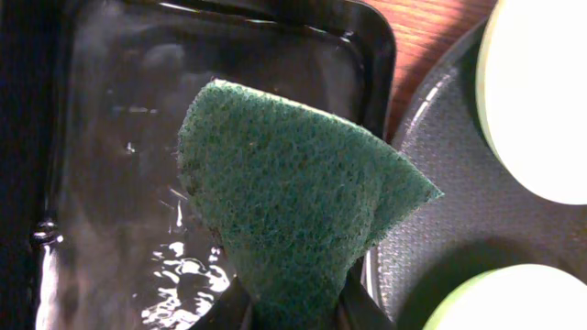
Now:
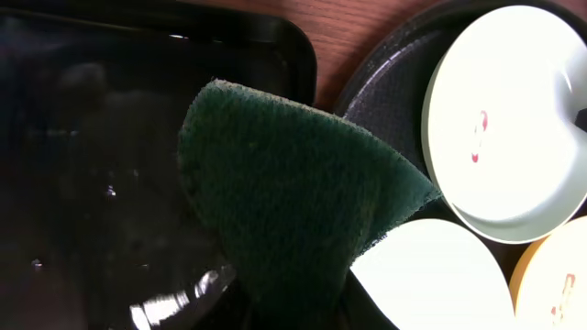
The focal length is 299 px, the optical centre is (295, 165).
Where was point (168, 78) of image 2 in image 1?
[241, 62]
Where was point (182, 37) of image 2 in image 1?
[257, 21]
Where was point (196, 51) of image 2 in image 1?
[270, 37]
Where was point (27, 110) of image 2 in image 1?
[115, 87]
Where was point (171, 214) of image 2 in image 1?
hidden
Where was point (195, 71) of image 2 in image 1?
[267, 57]
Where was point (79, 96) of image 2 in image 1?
[159, 76]
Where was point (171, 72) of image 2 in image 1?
[245, 57]
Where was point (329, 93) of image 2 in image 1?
[400, 86]
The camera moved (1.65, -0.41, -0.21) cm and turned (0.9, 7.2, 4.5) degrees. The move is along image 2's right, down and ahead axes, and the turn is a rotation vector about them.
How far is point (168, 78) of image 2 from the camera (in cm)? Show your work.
Match in image 1: (241, 62)
Lens distortion: small
Corrected for the turn = (241, 62) rotated by (-0.9, -7.2, -4.5) degrees = (193, 70)
Disparity in x = 193 - 168 = 25 px
Pixels from centre = 193 - 295 = -102 px
Depth = (focal length * move right - pixels from centre * move ahead) / disparity = (299 * 1.65 - (-102) * (-0.21)) / 25 = (493.35 - 21.42) / 25 = 471.93 / 25 = 18.9 cm
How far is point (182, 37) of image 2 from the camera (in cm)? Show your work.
Match in image 1: (257, 21)
Lens distortion: small
Corrected for the turn = (257, 21) rotated by (-0.9, -7.2, -4.5) degrees = (207, 28)
Disparity in x = 207 - 182 = 25 px
Pixels from centre = 207 - 295 = -88 px
Depth = (focal length * move right - pixels from centre * move ahead) / disparity = (299 * 1.65 - (-88) * (-0.21)) / 25 = (493.35 - 18.48) / 25 = 474.87 / 25 = 19.0 cm
